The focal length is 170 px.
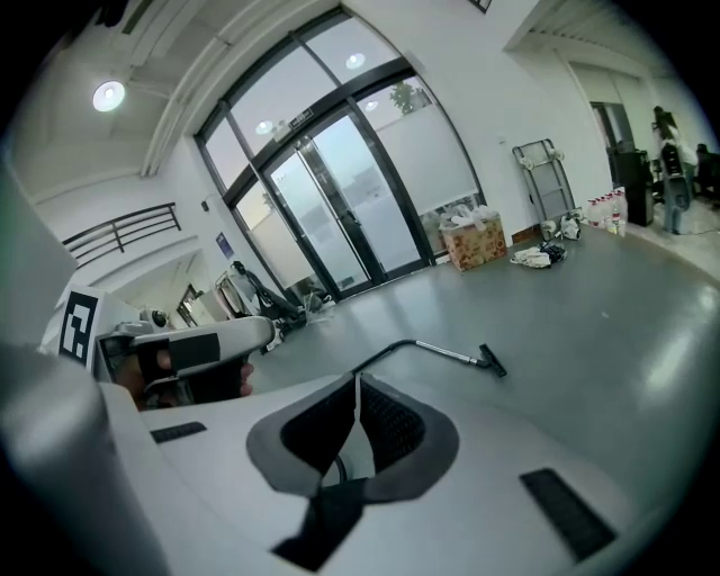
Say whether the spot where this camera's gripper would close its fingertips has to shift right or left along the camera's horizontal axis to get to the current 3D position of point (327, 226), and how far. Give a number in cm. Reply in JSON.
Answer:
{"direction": "left", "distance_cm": 45.7}

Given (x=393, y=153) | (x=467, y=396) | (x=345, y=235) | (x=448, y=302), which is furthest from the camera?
(x=345, y=235)

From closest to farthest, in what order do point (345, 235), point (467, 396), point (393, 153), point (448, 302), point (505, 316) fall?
point (467, 396) → point (505, 316) → point (448, 302) → point (393, 153) → point (345, 235)

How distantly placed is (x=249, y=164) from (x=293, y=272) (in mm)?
1918

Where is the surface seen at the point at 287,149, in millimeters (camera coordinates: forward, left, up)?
(1849, 1020, 1998)

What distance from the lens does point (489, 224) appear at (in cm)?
146.2

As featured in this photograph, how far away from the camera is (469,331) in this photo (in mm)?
1058

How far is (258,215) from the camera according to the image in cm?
246.0

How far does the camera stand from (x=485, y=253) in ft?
5.276

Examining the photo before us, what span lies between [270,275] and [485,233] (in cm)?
329.9

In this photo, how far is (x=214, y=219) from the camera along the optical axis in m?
2.258

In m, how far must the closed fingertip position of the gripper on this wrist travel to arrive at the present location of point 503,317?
1.338

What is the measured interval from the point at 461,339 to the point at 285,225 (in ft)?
8.826

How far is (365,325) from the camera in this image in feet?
5.908

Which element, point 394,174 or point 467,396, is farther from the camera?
point 394,174

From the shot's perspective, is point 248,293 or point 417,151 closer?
point 417,151

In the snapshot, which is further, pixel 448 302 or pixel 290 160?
pixel 290 160

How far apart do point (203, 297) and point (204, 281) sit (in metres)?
0.444

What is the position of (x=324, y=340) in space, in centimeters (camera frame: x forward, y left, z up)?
(193.4, 42.3, -56.9)

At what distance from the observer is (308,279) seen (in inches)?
113.09

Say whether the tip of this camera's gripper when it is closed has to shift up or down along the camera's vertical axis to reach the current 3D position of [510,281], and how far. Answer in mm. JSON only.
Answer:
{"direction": "up", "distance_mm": 143}

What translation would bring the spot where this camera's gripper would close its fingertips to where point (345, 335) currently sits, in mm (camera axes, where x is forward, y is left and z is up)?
(1706, 152, -425)

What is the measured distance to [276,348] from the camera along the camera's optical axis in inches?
94.28

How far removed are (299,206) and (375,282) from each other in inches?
62.63

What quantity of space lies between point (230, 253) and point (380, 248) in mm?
2563

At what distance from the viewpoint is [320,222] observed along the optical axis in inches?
90.20

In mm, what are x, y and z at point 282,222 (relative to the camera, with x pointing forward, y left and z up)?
(2415, 1214, 1094)
